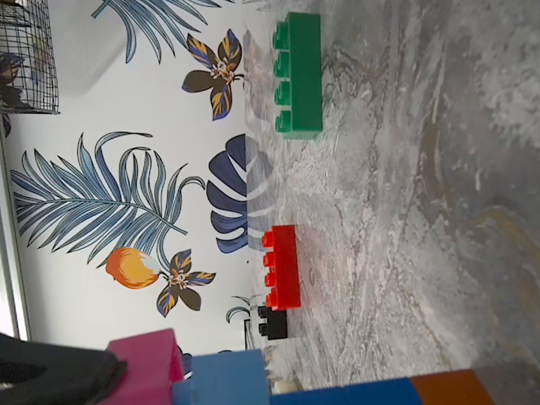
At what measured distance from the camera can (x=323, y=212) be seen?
26.7 centimetres

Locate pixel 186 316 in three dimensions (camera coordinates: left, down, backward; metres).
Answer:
(0.151, 0.202, -0.815)

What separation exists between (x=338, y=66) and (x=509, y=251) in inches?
6.22

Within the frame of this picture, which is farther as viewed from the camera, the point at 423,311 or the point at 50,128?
the point at 50,128

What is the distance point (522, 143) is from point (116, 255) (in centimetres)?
76.4

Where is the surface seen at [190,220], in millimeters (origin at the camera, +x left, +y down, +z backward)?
(136, 35, -793)

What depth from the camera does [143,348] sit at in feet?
0.446

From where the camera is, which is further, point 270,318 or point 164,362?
point 270,318

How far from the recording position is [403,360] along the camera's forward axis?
0.155m

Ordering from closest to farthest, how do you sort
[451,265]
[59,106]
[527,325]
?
[527,325]
[451,265]
[59,106]

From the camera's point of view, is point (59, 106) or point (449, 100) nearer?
point (449, 100)

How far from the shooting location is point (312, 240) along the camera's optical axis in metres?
0.296

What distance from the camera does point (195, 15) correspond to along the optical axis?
75.4 cm

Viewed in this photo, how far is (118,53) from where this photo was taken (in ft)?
2.456

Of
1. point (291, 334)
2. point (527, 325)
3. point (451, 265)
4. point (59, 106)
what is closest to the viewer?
point (527, 325)

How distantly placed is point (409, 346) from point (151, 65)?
0.694m

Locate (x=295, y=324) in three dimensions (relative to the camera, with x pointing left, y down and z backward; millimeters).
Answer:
(-22, 96, -357)

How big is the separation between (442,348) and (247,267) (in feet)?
2.289

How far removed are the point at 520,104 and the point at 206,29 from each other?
2.355 feet

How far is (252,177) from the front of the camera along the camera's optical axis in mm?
649

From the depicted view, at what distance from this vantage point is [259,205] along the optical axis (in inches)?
22.61

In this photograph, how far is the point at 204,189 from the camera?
78.9 centimetres

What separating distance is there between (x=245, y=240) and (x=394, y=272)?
654 millimetres
